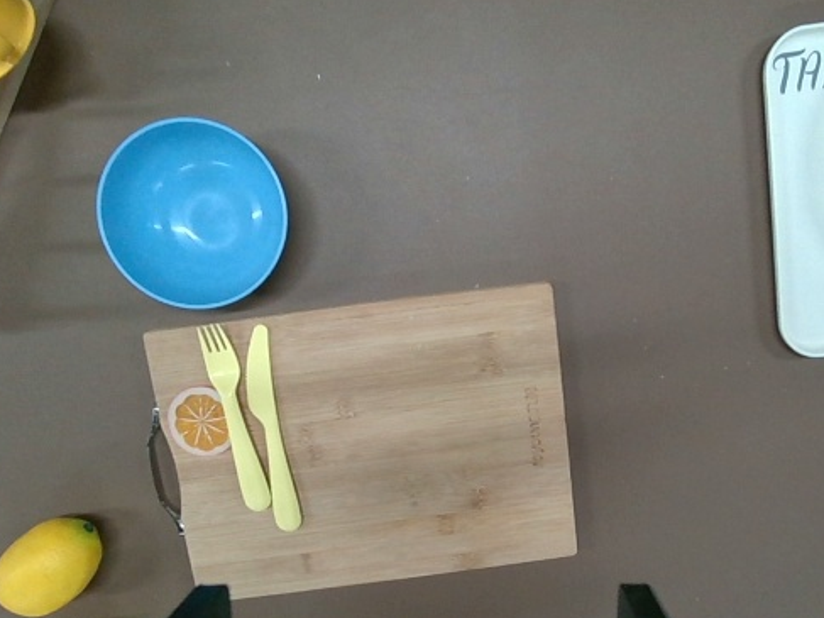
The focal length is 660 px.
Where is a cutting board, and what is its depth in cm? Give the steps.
Position in the image: (422, 403)
Edges: (177, 466), (564, 418)
Size in pixels = √((564 - 177)² + (466 - 418)²) = 390 px
Actual size ≈ 32.3 cm
Depth = focal length · actual size / size in pixels = 660 · 32.3 / 390 = 54.7 cm
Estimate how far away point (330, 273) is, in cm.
53.0
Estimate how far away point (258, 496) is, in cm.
54.1
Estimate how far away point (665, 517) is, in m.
0.576
